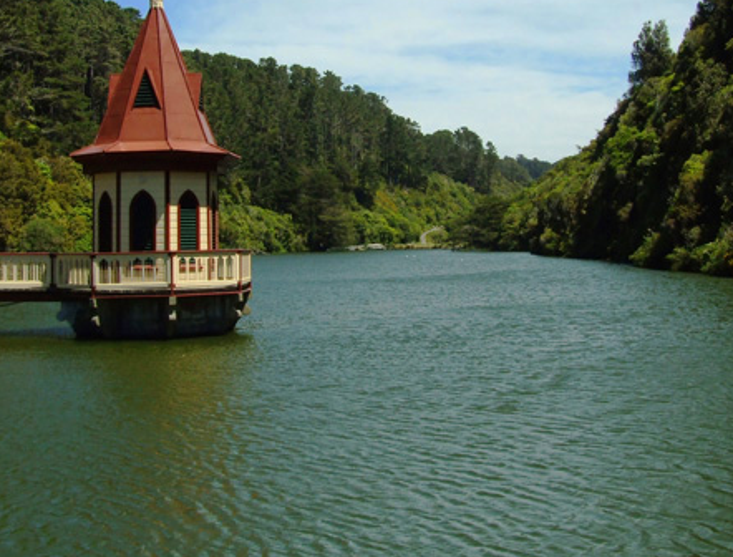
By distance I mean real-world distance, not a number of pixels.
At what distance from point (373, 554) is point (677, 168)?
61.6m

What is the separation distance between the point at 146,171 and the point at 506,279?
3597 centimetres

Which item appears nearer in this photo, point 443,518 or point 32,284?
point 443,518

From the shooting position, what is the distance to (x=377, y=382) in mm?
21205

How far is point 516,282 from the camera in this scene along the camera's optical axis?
184 ft

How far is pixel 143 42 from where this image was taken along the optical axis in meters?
29.3

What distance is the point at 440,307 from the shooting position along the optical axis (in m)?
41.0

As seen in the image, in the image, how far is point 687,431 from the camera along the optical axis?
15.7 m

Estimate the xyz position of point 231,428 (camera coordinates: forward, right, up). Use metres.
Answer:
(16.39, -2.30, -2.54)

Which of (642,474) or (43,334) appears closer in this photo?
(642,474)

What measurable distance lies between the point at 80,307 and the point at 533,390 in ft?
49.3

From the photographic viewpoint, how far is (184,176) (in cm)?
2797

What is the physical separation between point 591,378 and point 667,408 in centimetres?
338

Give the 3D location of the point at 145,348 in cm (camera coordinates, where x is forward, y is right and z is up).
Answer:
(2573, -595, -188)

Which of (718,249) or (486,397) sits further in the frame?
(718,249)

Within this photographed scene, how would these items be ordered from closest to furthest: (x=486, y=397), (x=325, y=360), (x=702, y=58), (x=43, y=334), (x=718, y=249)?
(x=486, y=397), (x=325, y=360), (x=43, y=334), (x=718, y=249), (x=702, y=58)

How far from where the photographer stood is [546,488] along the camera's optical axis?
12.8 m

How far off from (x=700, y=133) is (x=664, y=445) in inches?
2066

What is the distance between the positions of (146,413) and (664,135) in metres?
60.2

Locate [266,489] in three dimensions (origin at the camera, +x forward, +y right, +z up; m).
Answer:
(12.83, -1.33, -2.79)

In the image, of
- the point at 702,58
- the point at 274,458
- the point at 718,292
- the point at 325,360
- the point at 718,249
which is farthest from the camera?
the point at 702,58

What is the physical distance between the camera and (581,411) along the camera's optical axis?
17485 mm

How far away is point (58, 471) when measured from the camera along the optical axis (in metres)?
13.7
